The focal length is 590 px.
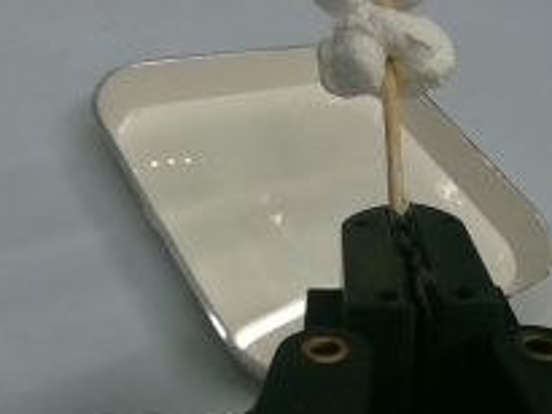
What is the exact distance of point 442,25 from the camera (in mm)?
376

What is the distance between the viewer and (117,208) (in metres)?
0.214

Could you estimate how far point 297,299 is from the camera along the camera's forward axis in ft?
0.664

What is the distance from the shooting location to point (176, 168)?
0.759ft

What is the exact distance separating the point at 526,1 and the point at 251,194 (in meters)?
0.331

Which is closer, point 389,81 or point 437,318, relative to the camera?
point 437,318

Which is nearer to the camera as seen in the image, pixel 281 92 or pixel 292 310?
pixel 292 310

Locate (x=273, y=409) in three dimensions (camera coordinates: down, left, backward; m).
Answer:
(0.022, 0.000, -0.062)

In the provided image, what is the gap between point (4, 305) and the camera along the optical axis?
0.589ft

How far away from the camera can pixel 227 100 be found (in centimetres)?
26.6

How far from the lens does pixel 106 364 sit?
0.173 metres

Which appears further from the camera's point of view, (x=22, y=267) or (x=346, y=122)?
(x=346, y=122)

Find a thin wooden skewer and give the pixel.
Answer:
(394, 162)

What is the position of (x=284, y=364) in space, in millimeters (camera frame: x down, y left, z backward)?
(19, -1, -70)

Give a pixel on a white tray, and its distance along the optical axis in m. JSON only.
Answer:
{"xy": [176, 87], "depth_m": 0.252}

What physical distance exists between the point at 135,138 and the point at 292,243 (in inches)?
2.93

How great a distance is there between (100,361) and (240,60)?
0.479ft

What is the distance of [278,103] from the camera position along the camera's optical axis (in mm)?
275

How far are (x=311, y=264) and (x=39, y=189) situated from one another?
9.8cm
